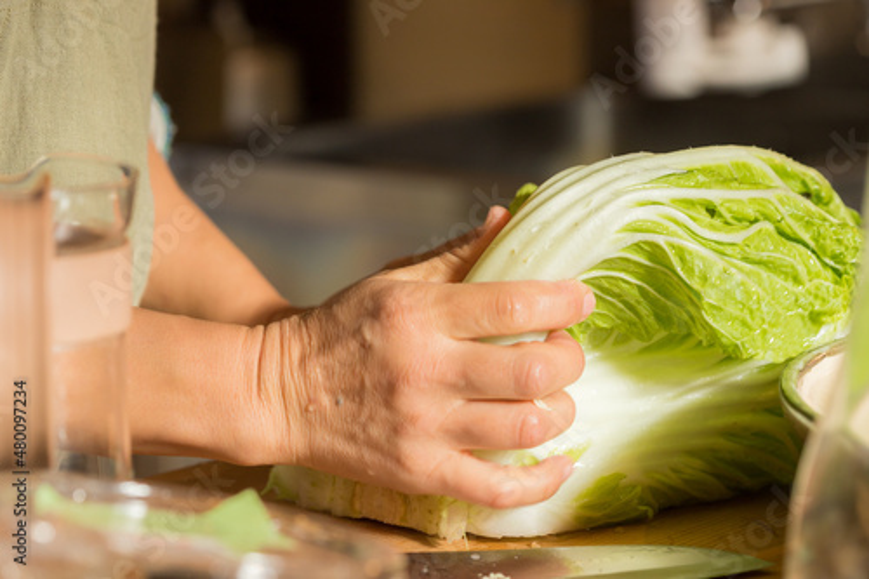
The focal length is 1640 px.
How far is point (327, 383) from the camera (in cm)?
74.0
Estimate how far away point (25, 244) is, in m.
0.535
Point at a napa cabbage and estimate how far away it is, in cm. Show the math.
Pixel: (656, 334)
Edge pixels: (431, 532), (828, 183)
Apparent size = √((828 - 431)² + (532 - 183)²) = 529 px
Physical size ≈ 24.7 cm
Distance from the camera = focal length · physical size / apparent size = 1640 · 24.7 / 529 = 76.6 cm
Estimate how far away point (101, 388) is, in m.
0.574
